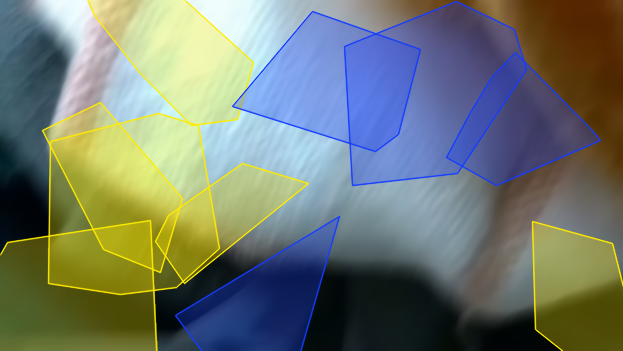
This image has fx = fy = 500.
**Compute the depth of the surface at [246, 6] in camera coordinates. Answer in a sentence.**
It's 6.1 centimetres away.

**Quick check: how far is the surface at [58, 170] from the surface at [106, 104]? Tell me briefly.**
3.4 centimetres

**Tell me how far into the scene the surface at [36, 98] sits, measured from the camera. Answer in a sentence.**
I'd say 9.7 centimetres.

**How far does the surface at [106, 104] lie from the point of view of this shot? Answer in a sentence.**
I'd say 6.9 centimetres.

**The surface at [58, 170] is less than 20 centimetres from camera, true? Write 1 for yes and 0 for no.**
1

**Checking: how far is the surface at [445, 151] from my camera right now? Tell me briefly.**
About 6.2 centimetres from the camera.

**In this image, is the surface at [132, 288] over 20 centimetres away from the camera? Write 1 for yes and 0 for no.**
0

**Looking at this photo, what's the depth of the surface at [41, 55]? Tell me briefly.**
Estimated at 9.7 centimetres.

